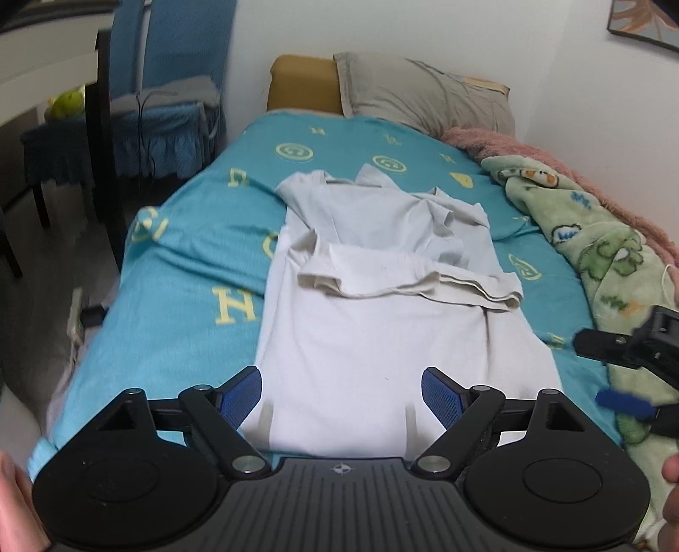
The distance from the camera to the blue-covered chair @ column 166, row 123 comes out to 696mm.
From the viewpoint, the grey pillow @ column 425, row 91 is farther than the teal bedsheet @ column 178, row 263 by approximately 546mm.
Between the green patterned blanket @ column 594, row 251 and the white T-shirt @ column 374, row 323, the greater distance from the camera belongs to the green patterned blanket.
